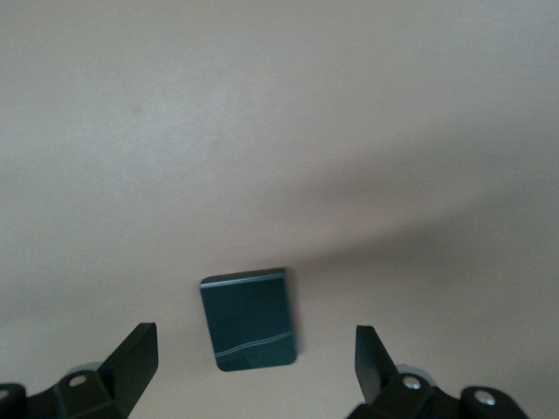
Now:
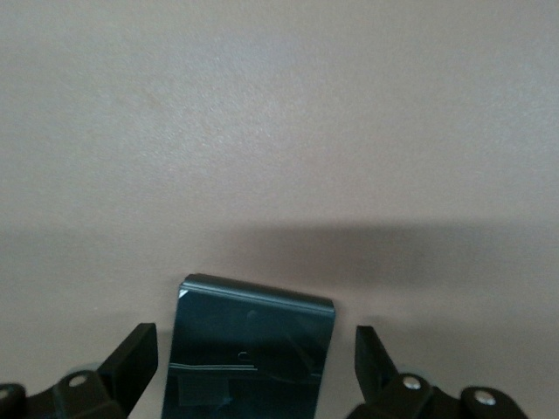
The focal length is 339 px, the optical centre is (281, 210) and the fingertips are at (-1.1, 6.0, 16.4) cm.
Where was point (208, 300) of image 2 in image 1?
[226, 293]
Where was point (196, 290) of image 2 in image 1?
[214, 286]
